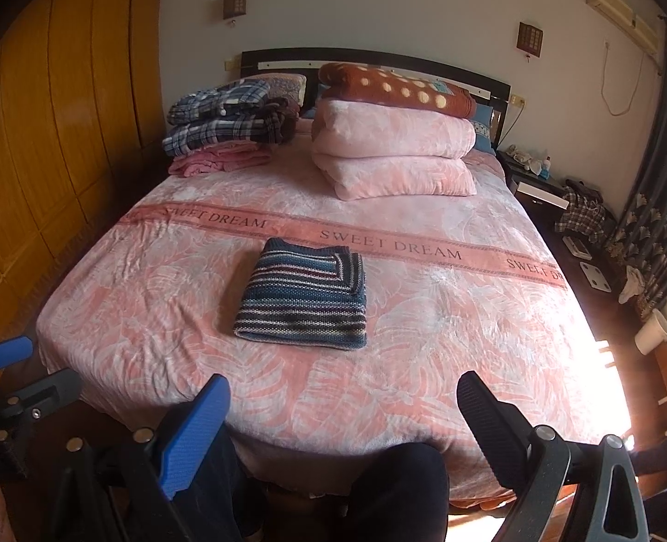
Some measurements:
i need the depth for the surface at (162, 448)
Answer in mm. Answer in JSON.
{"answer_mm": 63}
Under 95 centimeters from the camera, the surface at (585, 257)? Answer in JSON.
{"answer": false}
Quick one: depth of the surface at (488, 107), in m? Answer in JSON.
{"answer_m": 1.509}
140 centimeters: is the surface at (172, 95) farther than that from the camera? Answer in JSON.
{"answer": true}
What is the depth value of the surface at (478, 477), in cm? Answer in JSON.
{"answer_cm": 39.8}
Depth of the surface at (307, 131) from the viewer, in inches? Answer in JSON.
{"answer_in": 61.2}
